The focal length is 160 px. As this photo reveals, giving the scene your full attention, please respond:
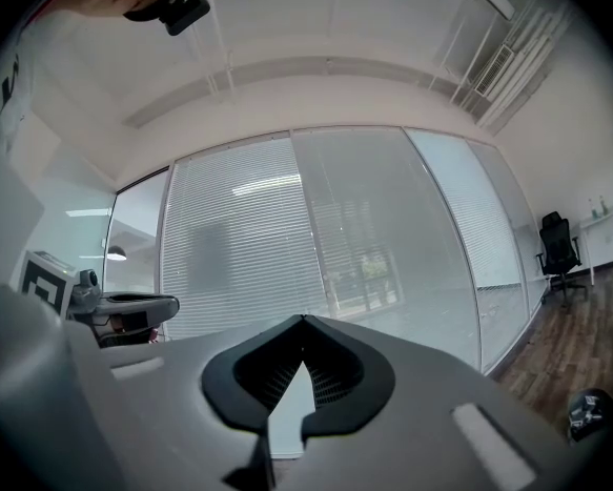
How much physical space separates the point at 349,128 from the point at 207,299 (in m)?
1.364

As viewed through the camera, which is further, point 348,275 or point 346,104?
point 346,104

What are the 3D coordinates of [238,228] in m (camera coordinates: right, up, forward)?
(-0.350, 0.086, 0.771)

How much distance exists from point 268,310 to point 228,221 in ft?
1.630

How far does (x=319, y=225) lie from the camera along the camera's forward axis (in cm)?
77.1

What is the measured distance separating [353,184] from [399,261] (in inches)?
18.65

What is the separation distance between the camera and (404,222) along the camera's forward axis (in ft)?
2.516

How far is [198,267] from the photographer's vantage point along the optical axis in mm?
725

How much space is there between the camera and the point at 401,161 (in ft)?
2.852

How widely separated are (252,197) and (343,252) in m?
0.557

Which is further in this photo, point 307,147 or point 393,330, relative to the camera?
point 307,147

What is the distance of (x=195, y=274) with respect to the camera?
28.16 inches

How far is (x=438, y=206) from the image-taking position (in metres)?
0.787

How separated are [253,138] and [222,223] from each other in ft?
2.081

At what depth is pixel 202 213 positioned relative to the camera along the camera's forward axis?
0.799 metres

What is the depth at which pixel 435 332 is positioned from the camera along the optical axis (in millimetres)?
618

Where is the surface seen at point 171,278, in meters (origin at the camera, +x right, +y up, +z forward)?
(-0.741, -0.181, 0.711)

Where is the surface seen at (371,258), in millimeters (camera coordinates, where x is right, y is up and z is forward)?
(313, -61, 727)

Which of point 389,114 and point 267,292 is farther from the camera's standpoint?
point 389,114

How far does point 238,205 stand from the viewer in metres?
0.803

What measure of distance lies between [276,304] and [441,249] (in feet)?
3.006
